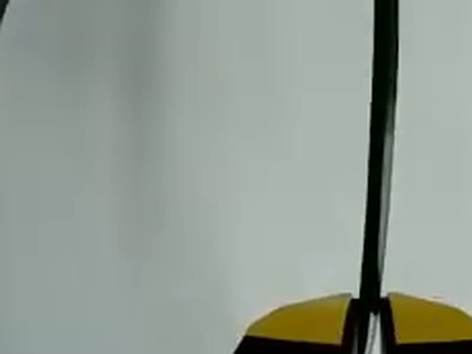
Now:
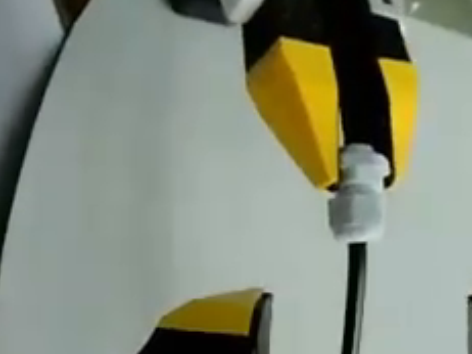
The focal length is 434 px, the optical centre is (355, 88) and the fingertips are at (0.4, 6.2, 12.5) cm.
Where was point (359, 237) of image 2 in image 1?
out of view
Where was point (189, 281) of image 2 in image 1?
[186, 127]
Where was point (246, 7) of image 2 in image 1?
out of view
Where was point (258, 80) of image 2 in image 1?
out of view
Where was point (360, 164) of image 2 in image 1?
out of view
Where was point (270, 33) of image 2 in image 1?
out of view
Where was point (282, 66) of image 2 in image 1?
out of view
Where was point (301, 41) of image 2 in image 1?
out of view
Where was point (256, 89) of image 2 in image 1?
out of view
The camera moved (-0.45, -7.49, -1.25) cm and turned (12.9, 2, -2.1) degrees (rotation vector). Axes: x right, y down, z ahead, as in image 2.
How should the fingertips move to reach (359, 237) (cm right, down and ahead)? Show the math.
Same point in image 1: out of view, so can't triangulate
Estimated depth ≈ 12.4 cm
Right of the camera = (x - centre x) * depth / focal length = (359 - 355) * 12.4 / 434 = 0.1 cm
Down from the camera = (y - centre y) * depth / focal length = (237 - 88) * 12.4 / 434 = 4.3 cm
Offset = (right, down, depth) - fingertips = (0.1, 4.3, 12.4) - (0.4, 6.2, 12.5) = (-0.3, -1.9, -0.1) cm
Between the fingers? maybe
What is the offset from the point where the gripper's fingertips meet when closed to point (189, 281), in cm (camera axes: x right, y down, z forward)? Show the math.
Same point in image 1: (186, 127)
Lens distortion: too large to triangulate
Estimated depth ≈ 24.9 cm
Right of the camera ≈ -10.9 cm
Down from the camera ≈ 12.6 cm
Offset = (right, down, depth) - fingertips = (-10.9, 12.6, 24.9) - (0.4, 6.2, 12.5) = (-11.3, 6.4, 12.4) cm
Between the fingers? no
